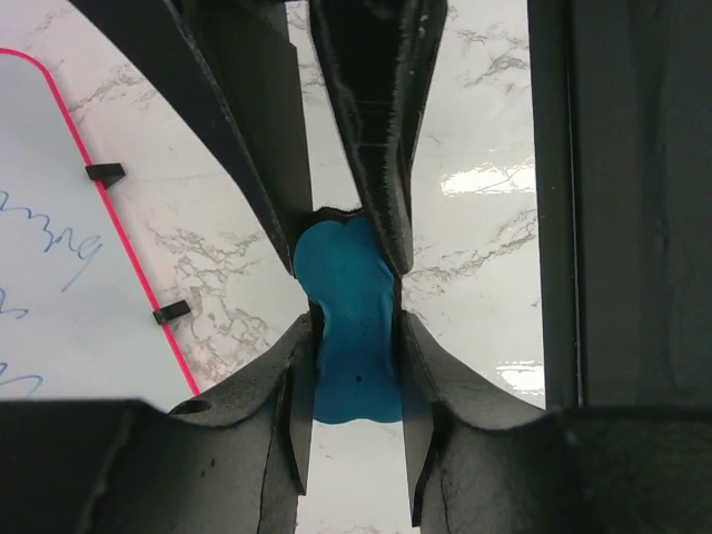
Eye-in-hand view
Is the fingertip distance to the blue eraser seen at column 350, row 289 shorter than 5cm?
yep
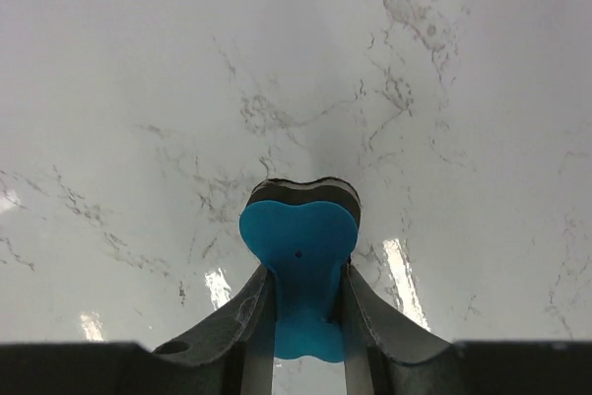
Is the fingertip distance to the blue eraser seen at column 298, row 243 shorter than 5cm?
yep
